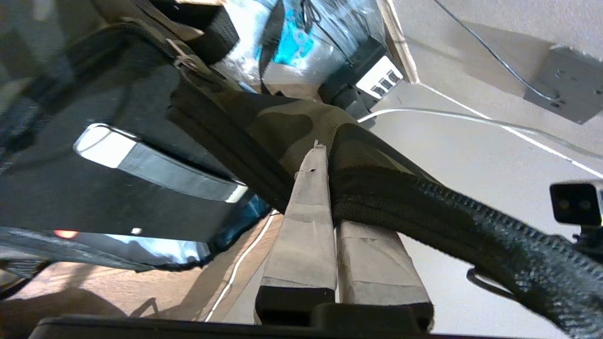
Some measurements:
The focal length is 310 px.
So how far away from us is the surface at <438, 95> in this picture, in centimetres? 70.9 centimetres
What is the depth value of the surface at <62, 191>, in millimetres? 218 millimetres
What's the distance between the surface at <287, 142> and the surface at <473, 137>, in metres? 0.625 metres
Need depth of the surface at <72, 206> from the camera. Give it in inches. 9.1 inches
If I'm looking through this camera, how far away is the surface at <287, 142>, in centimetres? 15.3 centimetres
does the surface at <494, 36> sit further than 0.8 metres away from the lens Nope
